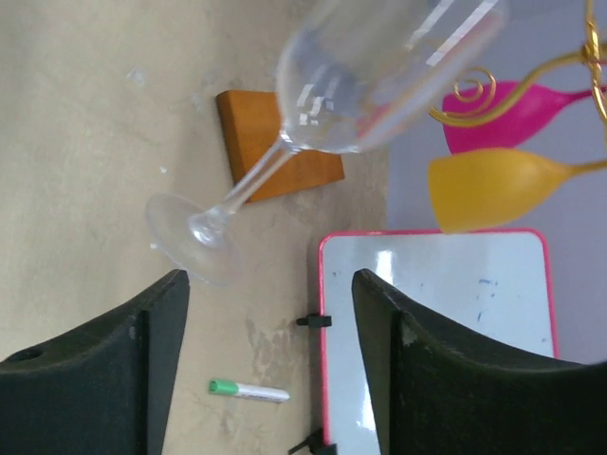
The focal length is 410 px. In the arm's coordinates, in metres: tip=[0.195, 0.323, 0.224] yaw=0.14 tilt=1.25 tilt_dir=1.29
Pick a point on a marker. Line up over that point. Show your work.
Marker: at (223, 388)
Going straight down, the gripper lands at: (30, 286)
Gap right in the image ≈ 0.180 m
Gap up in the image ≈ -0.096 m
Image right, in the arm's axes = (cos(yaw), sin(yaw)) = (cos(0.14), sin(0.14)) = (0.990, 0.140)
Image up, in the arm's axes = (-sin(yaw), cos(yaw)) = (-0.140, 0.990)
Move = gap right × image right + gap up × image up = 0.180 × (0.990, 0.140) + (-0.096) × (-0.140, 0.990) = (0.192, -0.070) m
New position = tip + move = (0.195, 0.323) + (0.192, -0.070) = (0.387, 0.253) m
Distance to move = √(0.192² + (-0.070)²) = 0.204 m
Lined up before the move (within 0.02 m)? 0.204 ≥ 0.02, so no
